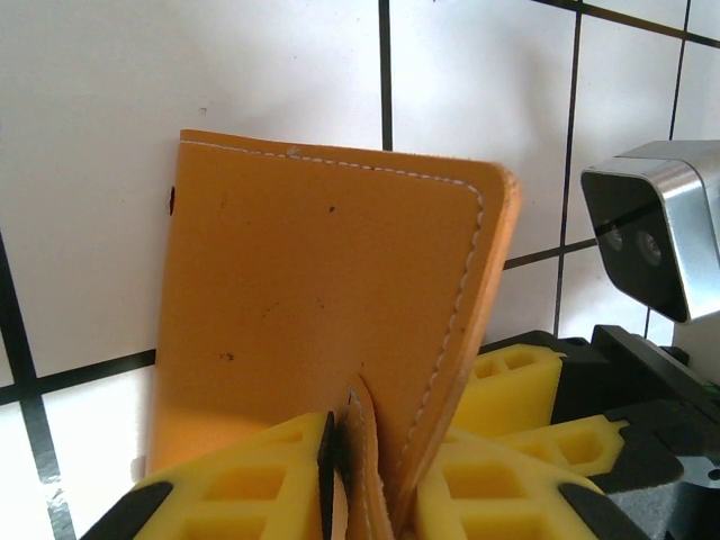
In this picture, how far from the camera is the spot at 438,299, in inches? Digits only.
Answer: 2.4
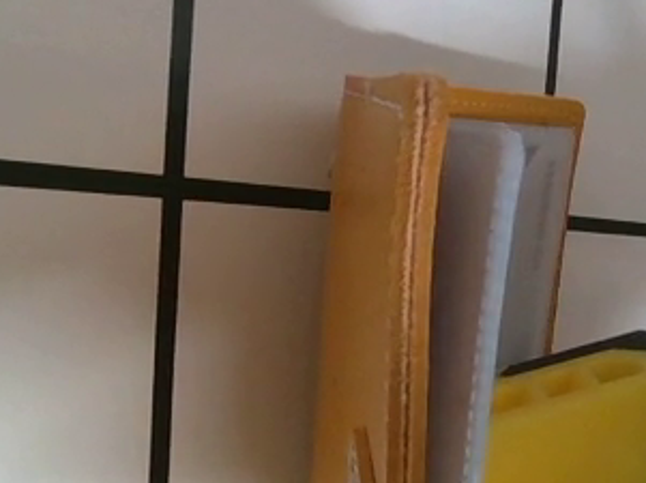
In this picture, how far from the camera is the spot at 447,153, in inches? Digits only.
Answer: 3.1
